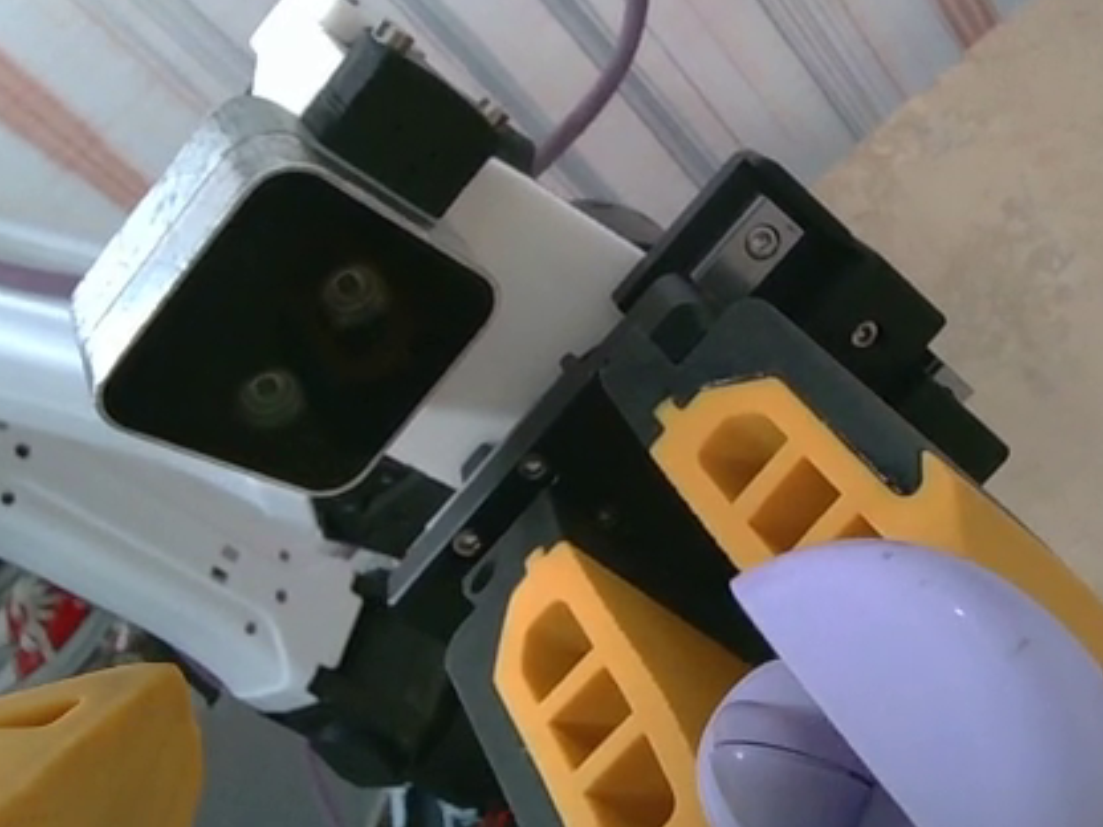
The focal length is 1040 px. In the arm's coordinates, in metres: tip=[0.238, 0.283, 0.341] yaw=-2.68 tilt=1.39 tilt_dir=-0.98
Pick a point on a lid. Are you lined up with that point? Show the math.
Lid: pixel (971, 730)
Where the gripper would land if it went straight down: (685, 760)
Gap right in the image: about 0.028 m
Gap up in the image: about -0.009 m, after correcting for the viewing angle (in raw pixels, the point is above the landing spot)
Image right, in the arm's axes = (cos(yaw), sin(yaw)) = (cos(-2.68), sin(-2.68)) = (-0.895, -0.445)
Image up, in the arm's axes = (-sin(yaw), cos(yaw)) = (0.445, -0.895)
Move = gap right * image right + gap up * image up = 0.028 * (-0.895, -0.445) + (-0.009) * (0.445, -0.895) = (-0.029, -0.004) m
Goal = tip + move = (0.238, 0.283) + (-0.029, -0.004) = (0.209, 0.279) m
Length of the move = sqrt((-0.029)^2 + (-0.004)^2) = 0.029 m
Lined up (within 0.02 m)? 0.029 >= 0.02, so no
